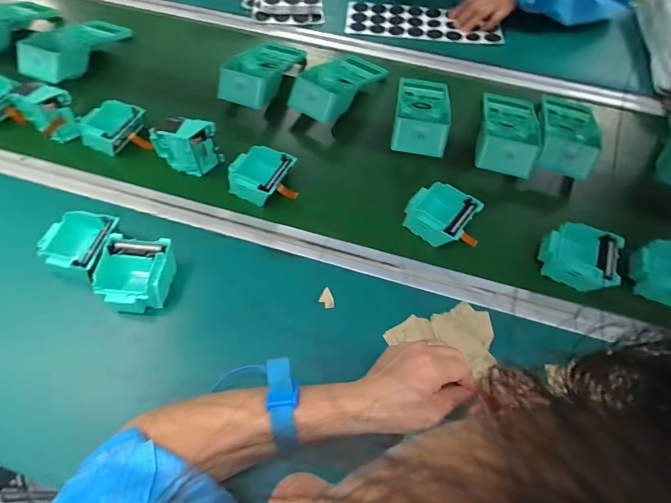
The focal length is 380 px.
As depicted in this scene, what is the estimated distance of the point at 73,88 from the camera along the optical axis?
639mm

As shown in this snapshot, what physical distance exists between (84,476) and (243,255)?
274 mm

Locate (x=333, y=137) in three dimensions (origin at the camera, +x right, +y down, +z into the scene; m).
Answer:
(-0.003, -0.181, 0.609)

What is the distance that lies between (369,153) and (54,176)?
452 millimetres

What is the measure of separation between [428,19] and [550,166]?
400mm

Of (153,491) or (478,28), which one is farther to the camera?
(478,28)

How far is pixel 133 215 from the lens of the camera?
0.50 m

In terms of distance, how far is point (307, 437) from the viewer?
327 millimetres

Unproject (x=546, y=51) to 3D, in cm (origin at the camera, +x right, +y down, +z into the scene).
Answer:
(51.2, -48.5, 92.7)

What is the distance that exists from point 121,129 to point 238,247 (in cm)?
25.7

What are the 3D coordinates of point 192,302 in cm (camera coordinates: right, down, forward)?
(-17.2, 6.1, 45.9)

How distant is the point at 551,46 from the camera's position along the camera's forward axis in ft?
2.97

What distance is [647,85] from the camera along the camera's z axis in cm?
59.1

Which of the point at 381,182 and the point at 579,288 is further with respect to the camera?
the point at 381,182

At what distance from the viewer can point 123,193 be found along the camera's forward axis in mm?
531

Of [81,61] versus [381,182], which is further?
[81,61]

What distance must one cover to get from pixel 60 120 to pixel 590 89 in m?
0.94

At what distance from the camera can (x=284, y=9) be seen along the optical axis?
734 millimetres

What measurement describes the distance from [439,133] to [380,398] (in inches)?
15.22

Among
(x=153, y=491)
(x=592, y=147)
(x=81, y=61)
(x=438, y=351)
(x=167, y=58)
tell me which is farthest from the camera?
(x=167, y=58)

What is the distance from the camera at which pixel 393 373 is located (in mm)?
331

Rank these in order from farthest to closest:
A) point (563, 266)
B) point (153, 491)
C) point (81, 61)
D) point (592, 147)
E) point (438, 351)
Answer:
1. point (81, 61)
2. point (592, 147)
3. point (563, 266)
4. point (438, 351)
5. point (153, 491)

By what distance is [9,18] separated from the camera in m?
0.71
